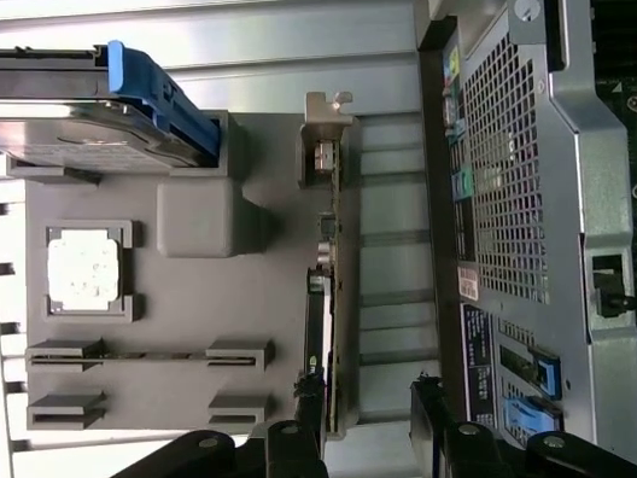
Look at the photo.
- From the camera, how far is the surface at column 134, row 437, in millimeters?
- Estimated at 324 millimeters.
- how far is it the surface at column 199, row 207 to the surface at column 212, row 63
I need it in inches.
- ~7.2 inches
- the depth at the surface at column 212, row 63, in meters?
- Close to 0.322 meters.
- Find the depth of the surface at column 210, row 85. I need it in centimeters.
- Maybe 32.2 centimeters.
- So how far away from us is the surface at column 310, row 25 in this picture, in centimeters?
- Depth: 31.9 centimeters.
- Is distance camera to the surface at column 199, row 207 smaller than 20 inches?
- Yep
